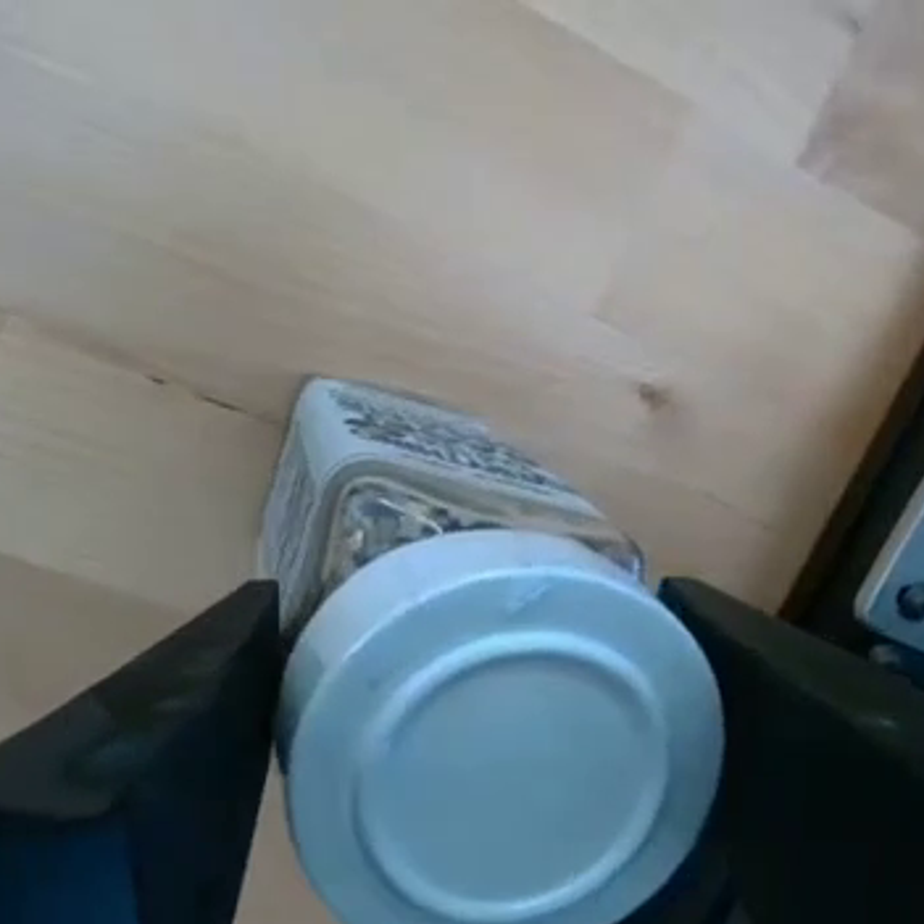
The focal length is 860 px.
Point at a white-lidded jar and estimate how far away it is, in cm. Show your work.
Location: (501, 701)
Edges: (286, 675), (695, 646)
Apparent span = √((695 − 286)² + (675 − 646)²) = 410 px
Physical span ≈ 4.0 cm
Depth = focal length × physical span / apparent span = 860 × 4.0 / 410 = 8.4 cm
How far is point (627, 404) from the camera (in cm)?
18.9
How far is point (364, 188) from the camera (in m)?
0.169
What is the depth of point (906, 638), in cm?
18.6
